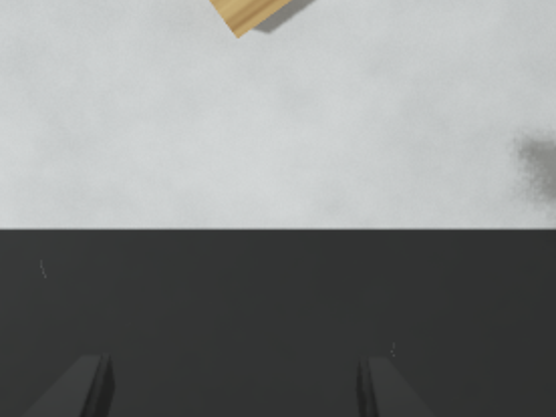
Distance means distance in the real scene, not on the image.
Query: Compute the norm of the vector from the spot at (x=349, y=133) to the spot at (x=135, y=27).
Result: 9.0 centimeters
Query: the spot at (x=41, y=258) vs the spot at (x=135, y=27), which is further away
Result: The spot at (x=41, y=258)
Query: What's the as-the-crow-flies distance from the spot at (x=41, y=258) to the spot at (x=387, y=232)?
Result: 15.2 centimeters
